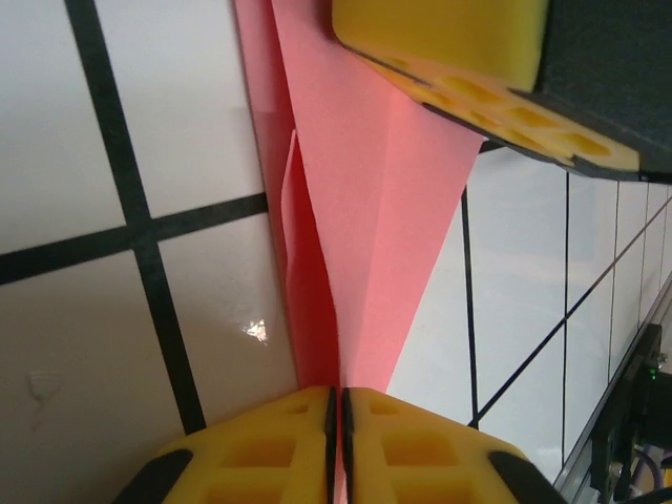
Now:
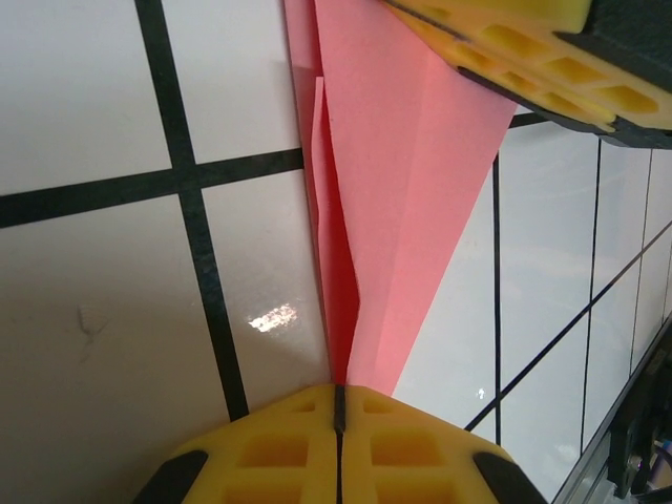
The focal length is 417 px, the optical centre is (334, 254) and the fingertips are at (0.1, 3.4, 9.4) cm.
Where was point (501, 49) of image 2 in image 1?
[461, 94]
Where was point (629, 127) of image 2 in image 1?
[587, 163]
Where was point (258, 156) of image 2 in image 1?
[219, 205]
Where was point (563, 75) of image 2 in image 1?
[521, 119]
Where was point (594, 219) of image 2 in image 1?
[566, 226]
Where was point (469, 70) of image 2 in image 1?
[434, 106]
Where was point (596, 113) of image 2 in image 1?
[556, 150]
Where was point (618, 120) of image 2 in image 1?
[576, 157]
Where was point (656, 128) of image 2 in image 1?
[612, 167]
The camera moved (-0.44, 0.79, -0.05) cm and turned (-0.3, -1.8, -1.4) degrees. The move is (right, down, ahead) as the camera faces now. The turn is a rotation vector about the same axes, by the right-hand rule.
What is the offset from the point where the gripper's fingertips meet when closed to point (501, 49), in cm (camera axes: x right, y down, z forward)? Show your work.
Same point in image 1: (461, 94)
Lens distortion: small
With the camera's turn undone = (461, 94) rotated by (0.3, 1.8, 1.4) degrees = (480, 93)
Disparity in y = 93 - 49 = 44 px
Pixels from centre = 93 - 254 = -161 px
Depth = (focal length * move down - pixels from centre * move ahead) / disparity = (417 * 0.79 - (-161) * (-0.05)) / 44 = (329.43 - 8.05) / 44 = 321.38 / 44 = 7.3 cm
Right of the camera = (x - centre x) * depth / focal length = (501 - 334) * 7.3 / 417 = 2.9 cm
Down from the camera = (y - centre y) * depth / focal length = (49 - 254) * 7.3 / 417 = -3.6 cm
Offset = (right, down, depth) - fingertips = (2.9, -3.6, 7.3) - (0.1, 3.4, 9.4) = (2.8, -7.0, -2.1) cm
Between the fingers? no
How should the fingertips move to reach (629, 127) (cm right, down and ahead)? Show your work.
Same point in image 1: (587, 163)
Lens distortion: small
With the camera's turn undone = (587, 163) rotated by (0.3, 1.8, 1.4) degrees = (608, 165)
Disparity in y = 165 - 127 = 38 px
Pixels from centre = 165 - 254 = -89 px
Depth = (focal length * move down - pixels from centre * move ahead) / disparity = (417 * 0.79 - (-89) * (-0.05)) / 38 = (329.43 - 4.45) / 38 = 324.98 / 38 = 8.6 cm
Right of the camera = (x - centre x) * depth / focal length = (629 - 334) * 8.6 / 417 = 6.1 cm
Down from the camera = (y - centre y) * depth / focal length = (127 - 254) * 8.6 / 417 = -2.6 cm
Offset = (right, down, depth) - fingertips = (6.1, -2.6, 8.6) - (0.1, 3.4, 9.4) = (6.0, -6.0, -0.8) cm
Between the fingers? no
